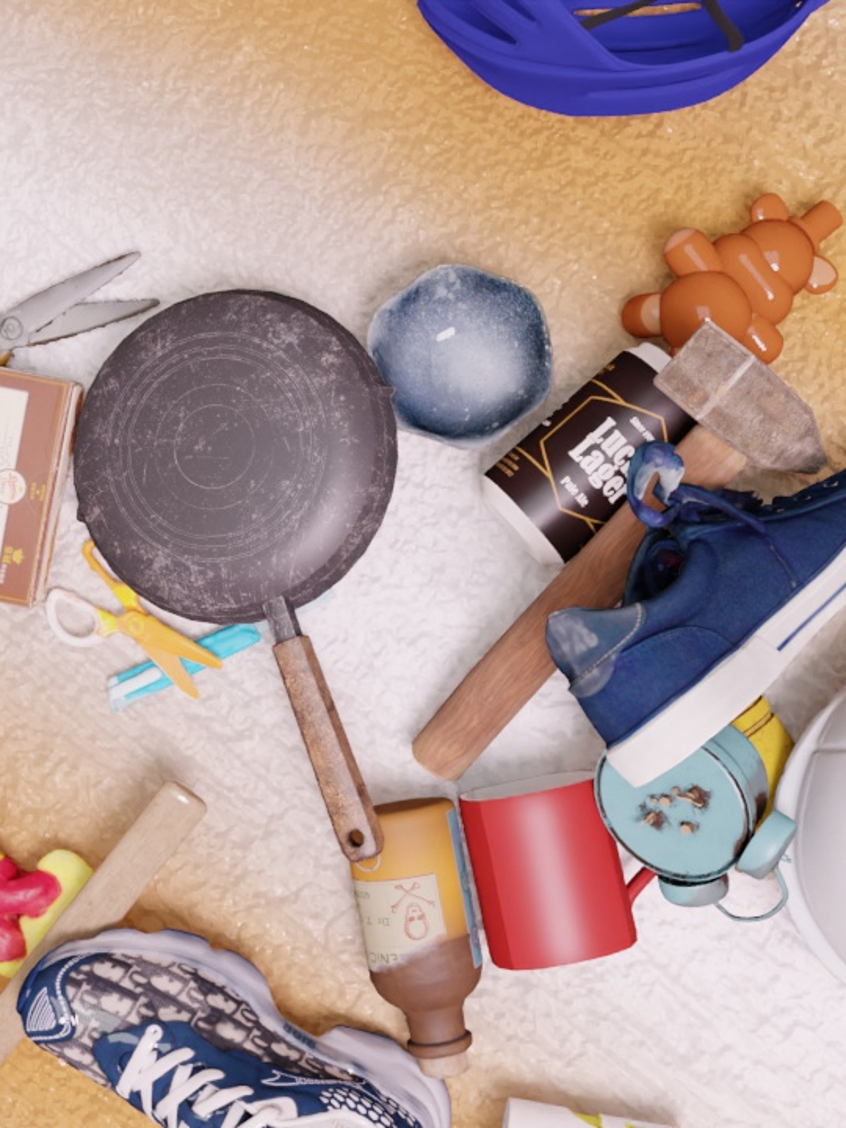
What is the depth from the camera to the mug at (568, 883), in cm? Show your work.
Edges: (543, 777), (582, 961)
Physical span across the view: about 10.9 cm
Span in pixels = sqrt((582 - 543)^2 + (961 - 777)^2) = 188 px
Focal length: about 1440 px
Distance = focal length * physical span / span in pixels = 1440 * 10.9 / 188 = 83.5 cm
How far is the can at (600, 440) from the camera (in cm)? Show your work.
Edges: (496, 510), (670, 358)
Physical span across the view: about 13.5 cm
Span in pixels = sqrt((670 - 496)^2 + (510 - 358)^2) = 231 px
Distance = focal length * physical span / span in pixels = 1440 * 13.5 / 231 = 84.2 cm
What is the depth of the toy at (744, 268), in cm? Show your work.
Edges: (623, 328), (839, 211)
Physical span across the view: about 14.4 cm
Span in pixels = sqrt((839 - 623)^2 + (328 - 211)^2) = 246 px
Distance = focal length * physical span / span in pixels = 1440 * 14.4 / 246 = 84.3 cm
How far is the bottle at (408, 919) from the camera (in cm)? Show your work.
Edges: (399, 800), (445, 1077)
Physical span across the view: about 16.5 cm
Span in pixels = sqrt((445 - 399)^2 + (1077 - 800)^2) = 281 px
Distance = focal length * physical span / span in pixels = 1440 * 16.5 / 281 = 84.6 cm
